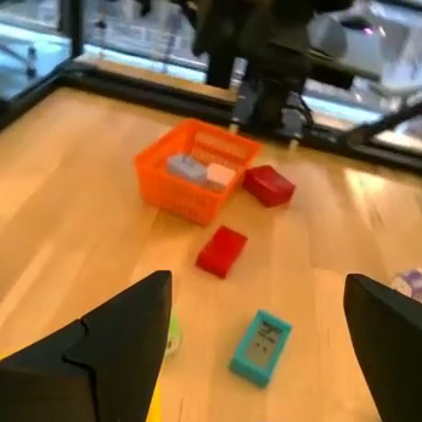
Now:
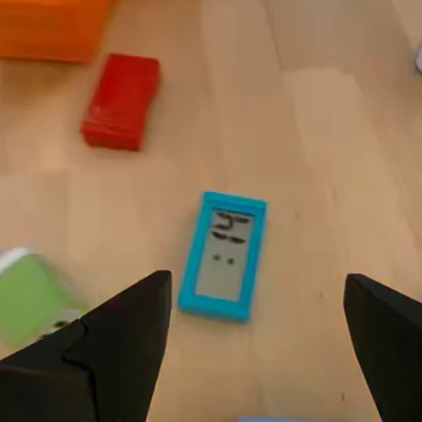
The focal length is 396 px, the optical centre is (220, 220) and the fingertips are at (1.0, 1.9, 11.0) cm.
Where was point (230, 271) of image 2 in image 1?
[264, 354]
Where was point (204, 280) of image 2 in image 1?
[249, 353]
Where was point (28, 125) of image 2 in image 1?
[164, 245]
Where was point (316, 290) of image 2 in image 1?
[309, 385]
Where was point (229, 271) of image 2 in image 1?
[263, 354]
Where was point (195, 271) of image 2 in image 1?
[244, 347]
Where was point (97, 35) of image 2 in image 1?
[215, 215]
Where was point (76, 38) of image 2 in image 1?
[203, 211]
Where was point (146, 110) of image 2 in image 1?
[233, 259]
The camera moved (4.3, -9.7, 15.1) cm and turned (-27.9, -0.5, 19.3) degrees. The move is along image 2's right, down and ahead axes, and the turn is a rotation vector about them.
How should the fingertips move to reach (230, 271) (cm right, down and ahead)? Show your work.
Match in image 1: (264, 354)
Lens distortion: small
With the camera's turn undone = (264, 354) rotated by (27.9, 0.5, -19.3) degrees = (274, 137)
Shift in y = 137 − 271 = -134 px
Pixels from centre = 137 − 220 = -83 px
Depth = (focal length × move down − pixels from centre × move ahead) / shift = (396 × (-9.7) − (-83) × 15.1) / (-134) = (-3841.2 − (-1253.3)) / (-134) = -2587.9 / (-134) = 19.3 cm
Right of the camera = (x − centre x) × depth / focal length = (230 − 220) × 19.3 / 396 = 0.5 cm
Down from the camera = (y − centre y) × depth / focal length = (271 − 220) × 19.3 / 396 = 2.5 cm
From the fingertips = (right, down, depth) − fingertips = (0.5, 2.5, 19.3) − (1.0, 1.9, 11.0) = (-0.5, 0.6, 8.3) cm
Would closing now pinch that exact spot? no
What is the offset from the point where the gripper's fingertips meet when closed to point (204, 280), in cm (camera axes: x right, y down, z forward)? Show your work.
Match in image 1: (249, 353)
Lens distortion: small
With the camera's turn undone = (249, 353) rotated by (27.9, 0.5, -19.3) degrees = (260, 141)
Shift in y = 141 − 280 = -139 px
Pixels from centre = 141 − 220 = -79 px
Depth = (focal length × move down − pixels from centre × move ahead) / shift = (396 × (-9.7) − (-79) × 15.1) / (-139) = (-3841.2 − (-1192.9)) / (-139) = -2648.3 / (-139) = 19.1 cm
Right of the camera = (x − centre x) × depth / focal length = (204 − 220) × 19.1 / 396 = -0.8 cm
Down from the camera = (y − centre y) × depth / focal length = (280 − 220) × 19.1 / 396 = 2.9 cm
From the fingertips = (right, down, depth) − fingertips = (-0.8, 2.9, 19.1) − (1.0, 1.9, 11.0) = (-1.8, 1.0, 8.1) cm
Would closing now pinch that exact spot? no
